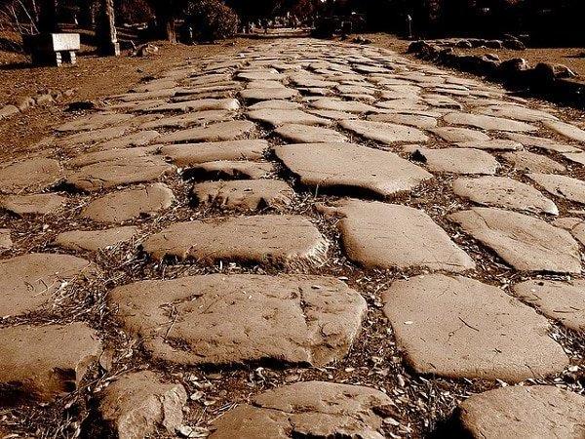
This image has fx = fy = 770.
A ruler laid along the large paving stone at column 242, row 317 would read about 0.69 m.
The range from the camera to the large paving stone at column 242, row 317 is 2.19 m.
